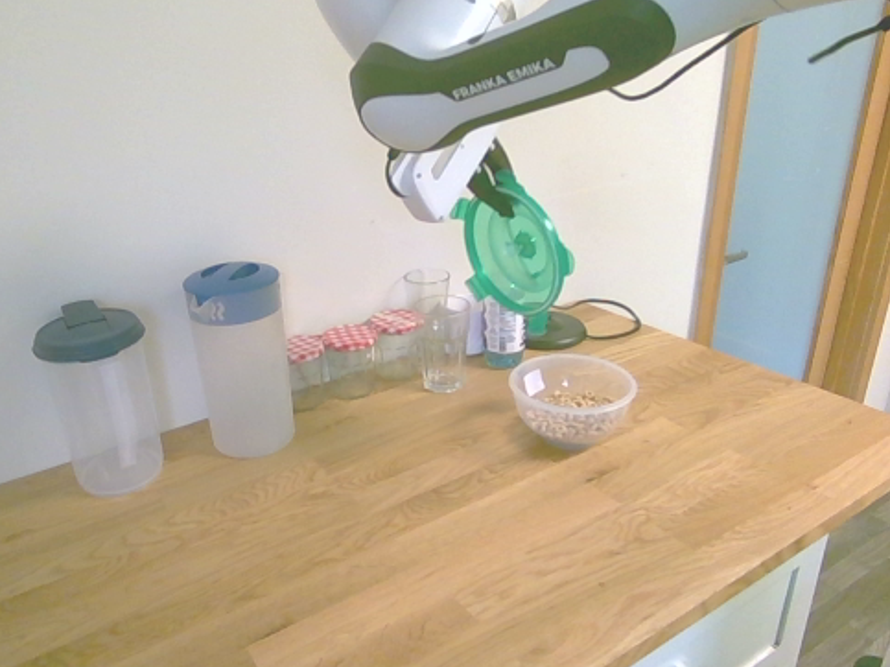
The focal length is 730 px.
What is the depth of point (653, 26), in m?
0.42
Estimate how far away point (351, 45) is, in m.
0.65
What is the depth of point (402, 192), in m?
0.73
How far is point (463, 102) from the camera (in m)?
0.53
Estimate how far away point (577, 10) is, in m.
0.44
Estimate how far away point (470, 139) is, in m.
0.75
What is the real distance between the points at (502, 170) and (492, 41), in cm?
33.2
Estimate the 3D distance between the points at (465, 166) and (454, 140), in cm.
19.0
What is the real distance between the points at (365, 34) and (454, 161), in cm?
16.9
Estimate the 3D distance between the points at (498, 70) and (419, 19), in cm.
10.4
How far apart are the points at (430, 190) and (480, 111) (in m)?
0.21
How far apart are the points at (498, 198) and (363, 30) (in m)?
0.27
